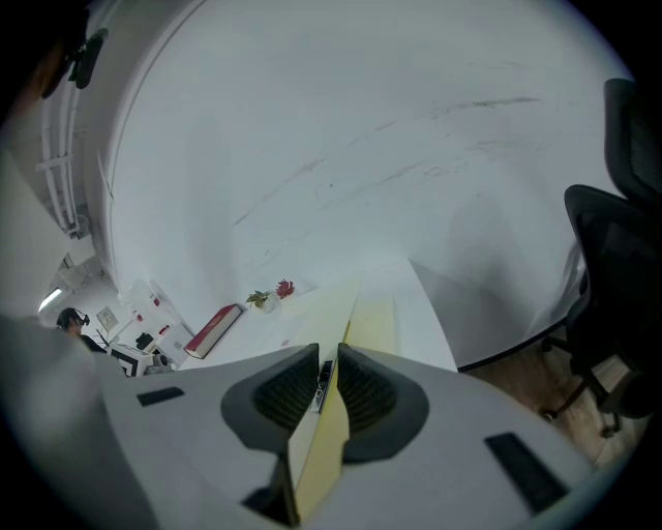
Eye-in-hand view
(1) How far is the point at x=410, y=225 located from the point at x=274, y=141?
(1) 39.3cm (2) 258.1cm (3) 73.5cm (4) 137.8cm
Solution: (1)
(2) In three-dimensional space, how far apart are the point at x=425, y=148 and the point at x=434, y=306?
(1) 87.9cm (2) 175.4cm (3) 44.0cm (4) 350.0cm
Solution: (3)
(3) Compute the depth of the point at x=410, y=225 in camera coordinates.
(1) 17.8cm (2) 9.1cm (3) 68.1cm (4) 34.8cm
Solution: (4)
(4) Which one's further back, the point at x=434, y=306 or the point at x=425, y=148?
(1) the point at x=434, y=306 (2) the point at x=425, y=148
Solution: (1)
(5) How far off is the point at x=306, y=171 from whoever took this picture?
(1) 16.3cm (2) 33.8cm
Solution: (2)
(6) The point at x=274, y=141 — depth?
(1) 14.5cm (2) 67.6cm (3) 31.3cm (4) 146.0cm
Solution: (3)
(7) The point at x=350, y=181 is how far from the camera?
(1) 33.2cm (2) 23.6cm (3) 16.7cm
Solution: (1)
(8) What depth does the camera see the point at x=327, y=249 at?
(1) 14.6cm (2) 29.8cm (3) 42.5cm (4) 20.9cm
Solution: (3)
